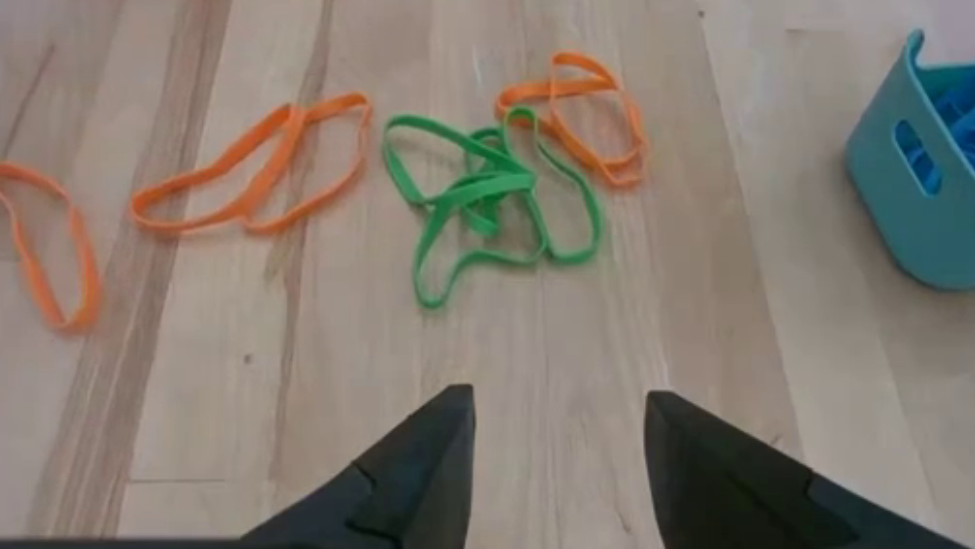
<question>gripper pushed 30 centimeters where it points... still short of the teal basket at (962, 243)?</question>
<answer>No.</answer>
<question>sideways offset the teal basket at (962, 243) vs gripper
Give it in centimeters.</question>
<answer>Right 16.2 centimeters.</answer>
